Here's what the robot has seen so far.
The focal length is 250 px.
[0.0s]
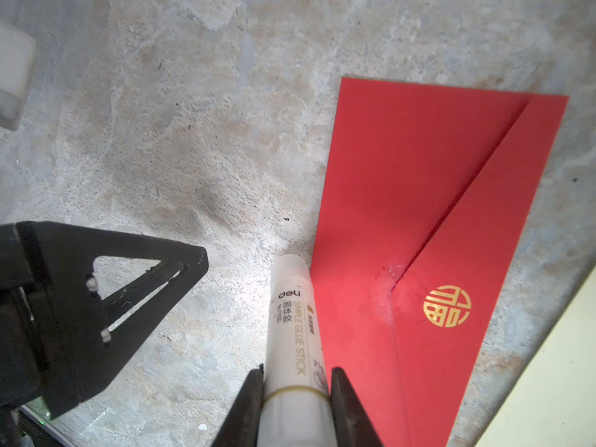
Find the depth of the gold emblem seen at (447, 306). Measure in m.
0.153 meters
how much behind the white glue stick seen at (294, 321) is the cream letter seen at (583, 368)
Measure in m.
0.035 meters
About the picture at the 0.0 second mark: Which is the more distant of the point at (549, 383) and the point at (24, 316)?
the point at (549, 383)
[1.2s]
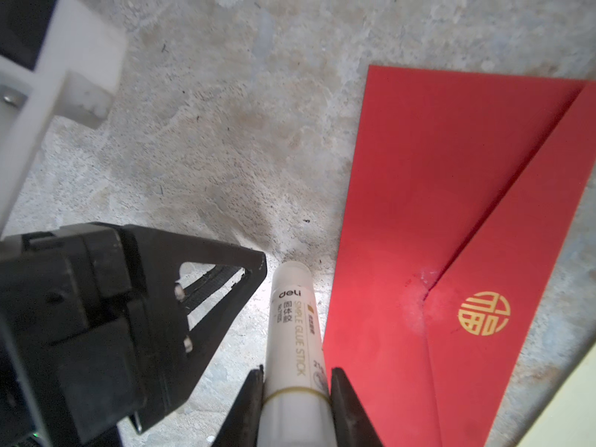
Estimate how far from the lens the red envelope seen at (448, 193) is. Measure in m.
0.136 meters
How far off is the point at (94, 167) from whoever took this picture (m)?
0.177 meters
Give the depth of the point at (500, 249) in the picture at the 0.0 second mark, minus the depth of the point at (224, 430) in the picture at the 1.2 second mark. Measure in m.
0.083 meters
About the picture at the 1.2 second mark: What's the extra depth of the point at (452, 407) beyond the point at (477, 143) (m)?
0.023 meters
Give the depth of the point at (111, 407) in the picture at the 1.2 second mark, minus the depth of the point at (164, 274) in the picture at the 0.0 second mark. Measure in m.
-0.087 meters
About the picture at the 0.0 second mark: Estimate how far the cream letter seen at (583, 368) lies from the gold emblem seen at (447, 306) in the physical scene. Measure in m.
0.078 meters
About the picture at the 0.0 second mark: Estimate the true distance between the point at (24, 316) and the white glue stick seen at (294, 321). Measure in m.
0.094 meters
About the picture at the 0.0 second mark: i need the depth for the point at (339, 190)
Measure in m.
0.157 meters
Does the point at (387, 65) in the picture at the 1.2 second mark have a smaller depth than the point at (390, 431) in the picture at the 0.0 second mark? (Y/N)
Y
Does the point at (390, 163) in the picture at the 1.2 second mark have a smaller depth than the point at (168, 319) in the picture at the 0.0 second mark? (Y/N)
Y
